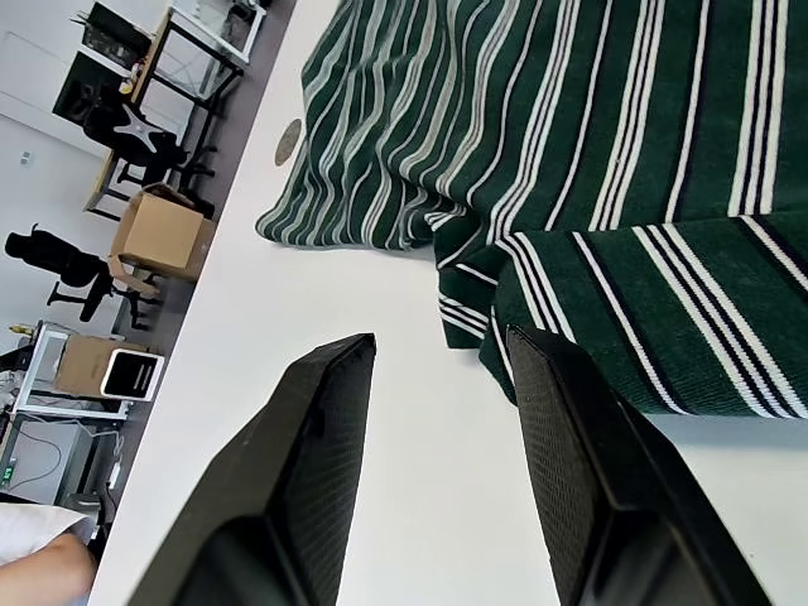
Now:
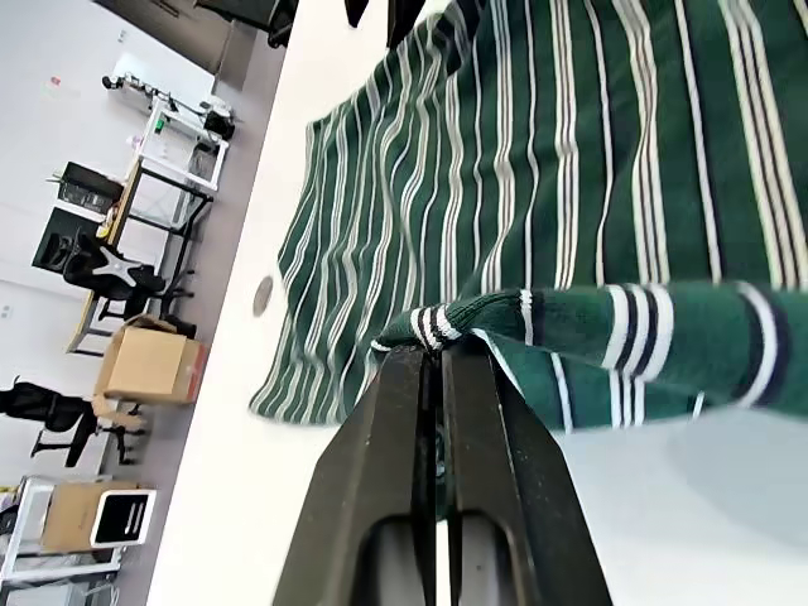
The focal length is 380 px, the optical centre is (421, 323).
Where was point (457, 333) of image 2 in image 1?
moved
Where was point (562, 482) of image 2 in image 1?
on the gripper
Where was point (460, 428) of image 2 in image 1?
on the gripper
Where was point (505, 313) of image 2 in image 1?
moved
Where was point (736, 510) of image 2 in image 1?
out of view
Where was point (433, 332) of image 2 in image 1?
moved
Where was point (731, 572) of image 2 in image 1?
out of view
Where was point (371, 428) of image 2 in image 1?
on the gripper
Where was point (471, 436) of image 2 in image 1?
on the gripper
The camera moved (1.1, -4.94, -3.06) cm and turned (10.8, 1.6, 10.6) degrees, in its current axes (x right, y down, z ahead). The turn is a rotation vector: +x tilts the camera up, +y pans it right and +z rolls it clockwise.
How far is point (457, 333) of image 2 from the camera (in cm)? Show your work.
Same point in image 1: it moved, so can't triangulate
Depth ≈ 8.3 cm
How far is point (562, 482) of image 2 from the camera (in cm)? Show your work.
Same point in image 1: it moves with the camera, so can't triangulate
Depth ≈ 5.7 cm
